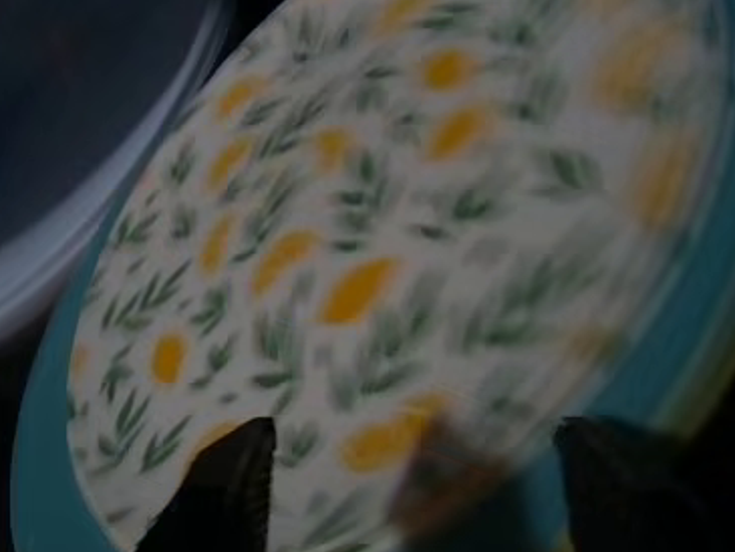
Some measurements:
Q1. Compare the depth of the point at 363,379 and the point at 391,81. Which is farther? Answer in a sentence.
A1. The point at 391,81 is the farther one.

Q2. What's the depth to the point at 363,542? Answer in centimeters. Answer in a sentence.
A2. It's about 13.5cm away.

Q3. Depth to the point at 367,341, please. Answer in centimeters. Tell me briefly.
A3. Estimated at 16.8cm.

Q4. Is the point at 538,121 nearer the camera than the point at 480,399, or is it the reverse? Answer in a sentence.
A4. Pretty sure it's the point at 480,399.

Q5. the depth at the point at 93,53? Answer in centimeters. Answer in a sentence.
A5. Its depth is about 32.0cm.

